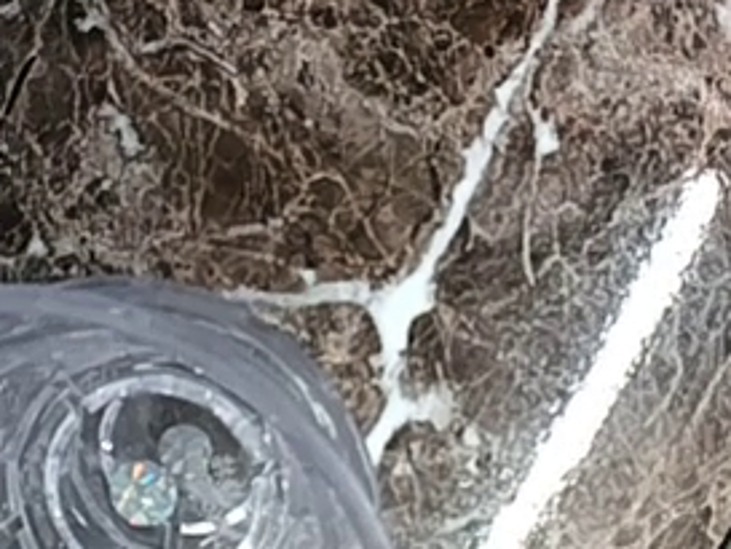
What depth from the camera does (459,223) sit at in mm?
232

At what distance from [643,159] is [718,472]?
87mm

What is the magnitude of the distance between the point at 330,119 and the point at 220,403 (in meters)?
0.096

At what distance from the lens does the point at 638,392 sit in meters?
0.234

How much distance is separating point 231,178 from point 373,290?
0.149ft

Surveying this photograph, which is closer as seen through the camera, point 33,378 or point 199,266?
point 33,378

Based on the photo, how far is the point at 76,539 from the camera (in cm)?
15.1

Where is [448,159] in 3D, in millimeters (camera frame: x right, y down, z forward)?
(21, -29, 232)

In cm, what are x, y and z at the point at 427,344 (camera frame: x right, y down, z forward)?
(1.5, 1.7, 23.1)

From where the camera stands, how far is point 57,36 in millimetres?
227

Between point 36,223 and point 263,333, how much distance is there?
65 millimetres

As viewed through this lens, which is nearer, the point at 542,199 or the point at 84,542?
the point at 84,542

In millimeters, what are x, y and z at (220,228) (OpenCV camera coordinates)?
(-36, -11, 229)

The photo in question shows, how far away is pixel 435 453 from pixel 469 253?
51 millimetres

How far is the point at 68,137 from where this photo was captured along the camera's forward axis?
0.227 metres

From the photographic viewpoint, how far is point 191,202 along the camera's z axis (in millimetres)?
228

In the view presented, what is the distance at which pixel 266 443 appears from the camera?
0.159m

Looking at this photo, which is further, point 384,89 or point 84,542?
point 384,89

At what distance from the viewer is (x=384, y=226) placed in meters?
0.231

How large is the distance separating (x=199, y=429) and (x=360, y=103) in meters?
0.105

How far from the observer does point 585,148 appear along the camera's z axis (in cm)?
23.4
